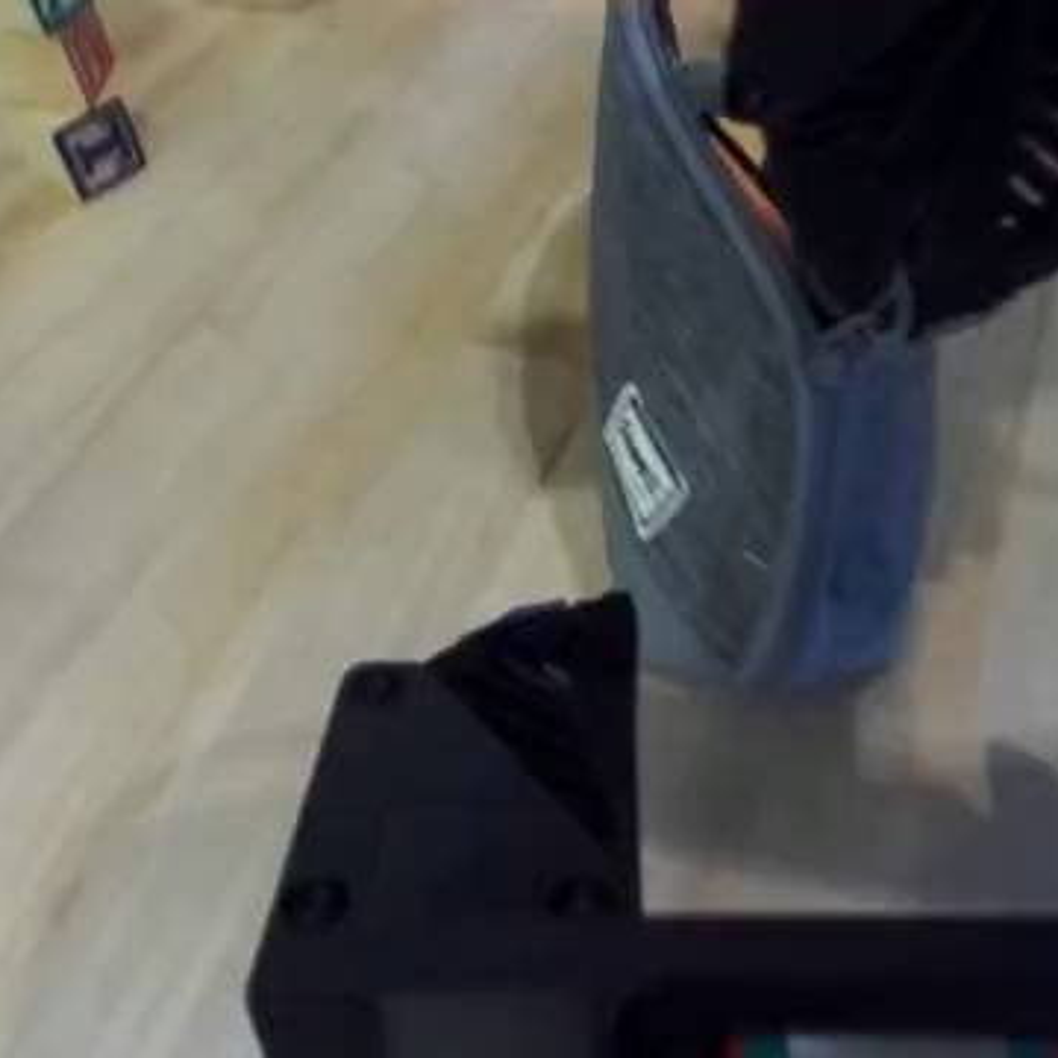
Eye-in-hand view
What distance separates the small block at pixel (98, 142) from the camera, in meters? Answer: 0.38 meters
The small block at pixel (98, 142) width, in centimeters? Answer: 3 centimeters
